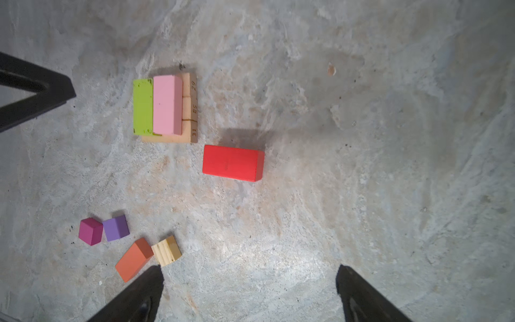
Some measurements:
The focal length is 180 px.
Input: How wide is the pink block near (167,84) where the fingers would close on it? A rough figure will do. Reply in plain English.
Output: 0.03m or so.
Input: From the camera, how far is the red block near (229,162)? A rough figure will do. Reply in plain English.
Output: It's roughly 0.19m from the lens.
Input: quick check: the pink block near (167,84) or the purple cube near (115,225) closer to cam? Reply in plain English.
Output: The pink block, by the look of it.
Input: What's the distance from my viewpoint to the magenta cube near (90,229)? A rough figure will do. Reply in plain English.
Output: I'd estimate 0.28m.
